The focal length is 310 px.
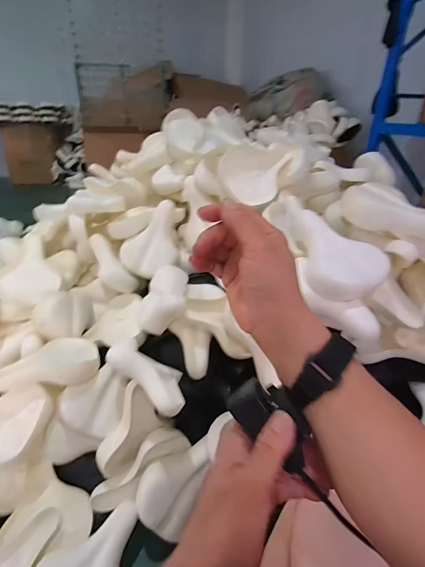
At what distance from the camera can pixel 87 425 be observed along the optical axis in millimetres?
786

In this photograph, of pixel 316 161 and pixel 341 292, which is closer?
pixel 341 292

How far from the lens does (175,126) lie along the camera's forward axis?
1112mm

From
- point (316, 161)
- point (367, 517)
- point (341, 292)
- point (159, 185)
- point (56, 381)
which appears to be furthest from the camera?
point (316, 161)

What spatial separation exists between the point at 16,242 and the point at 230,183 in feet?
2.482

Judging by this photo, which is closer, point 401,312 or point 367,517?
point 367,517

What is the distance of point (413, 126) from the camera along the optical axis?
6.163 ft

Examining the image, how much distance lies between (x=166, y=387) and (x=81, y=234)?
2.155 feet

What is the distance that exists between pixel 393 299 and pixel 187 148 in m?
0.849

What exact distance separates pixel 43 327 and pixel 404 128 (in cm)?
226.3

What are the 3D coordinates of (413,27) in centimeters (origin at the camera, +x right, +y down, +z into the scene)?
(117.6, -149.7, 182.4)

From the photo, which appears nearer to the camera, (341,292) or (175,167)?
(341,292)

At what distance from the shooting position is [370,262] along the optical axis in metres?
0.693

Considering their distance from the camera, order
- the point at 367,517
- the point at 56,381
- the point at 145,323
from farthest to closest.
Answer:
1. the point at 145,323
2. the point at 56,381
3. the point at 367,517

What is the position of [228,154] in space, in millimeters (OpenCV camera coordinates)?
(46, -377, 908)

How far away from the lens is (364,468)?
21.3 centimetres

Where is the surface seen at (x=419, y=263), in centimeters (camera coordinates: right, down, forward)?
(50.7, -4.9, 76.4)

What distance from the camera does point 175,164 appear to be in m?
1.182

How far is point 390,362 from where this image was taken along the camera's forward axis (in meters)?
0.788

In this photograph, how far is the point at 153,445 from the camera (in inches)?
29.46

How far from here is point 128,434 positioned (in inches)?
29.19

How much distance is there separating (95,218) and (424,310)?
1.183 metres

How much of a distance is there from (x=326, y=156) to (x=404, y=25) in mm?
1204
